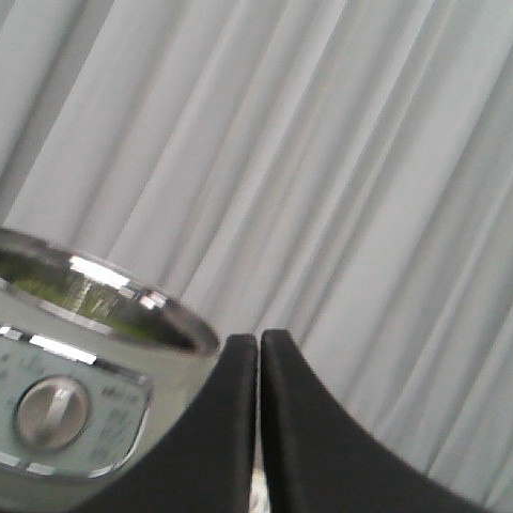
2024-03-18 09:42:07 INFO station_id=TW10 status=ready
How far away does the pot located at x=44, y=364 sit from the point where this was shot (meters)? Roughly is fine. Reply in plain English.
Its depth is about 0.32 meters.
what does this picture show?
a tilted view of a pale hanging curtain, with a grey knobbed object with a metal rim on the left and a dark gripper part at the bottom.
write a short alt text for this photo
a grey object with a round knob and a shiny metal rim in front of a pale curtain.
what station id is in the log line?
TW10
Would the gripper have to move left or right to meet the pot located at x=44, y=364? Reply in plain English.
Left!
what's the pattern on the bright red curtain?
the curtain is plain and whitish grey, not red
